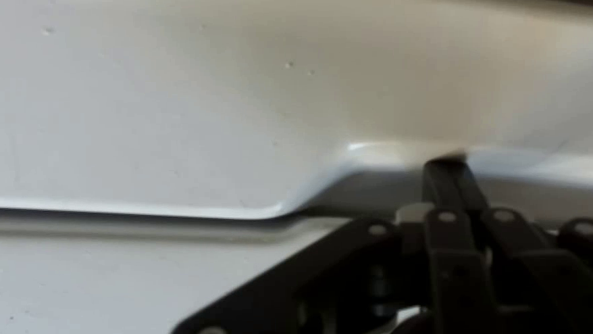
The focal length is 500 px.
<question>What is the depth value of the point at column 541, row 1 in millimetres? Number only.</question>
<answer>136</answer>
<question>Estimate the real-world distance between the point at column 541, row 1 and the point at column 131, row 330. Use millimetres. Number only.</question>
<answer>161</answer>
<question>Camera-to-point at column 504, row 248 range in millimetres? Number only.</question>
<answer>110</answer>
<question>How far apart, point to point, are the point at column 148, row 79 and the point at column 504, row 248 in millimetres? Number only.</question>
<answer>101</answer>
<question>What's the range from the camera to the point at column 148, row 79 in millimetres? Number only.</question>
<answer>139</answer>
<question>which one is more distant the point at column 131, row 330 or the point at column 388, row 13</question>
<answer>point at column 131, row 330</answer>
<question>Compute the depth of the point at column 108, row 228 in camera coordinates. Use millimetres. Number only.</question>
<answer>156</answer>
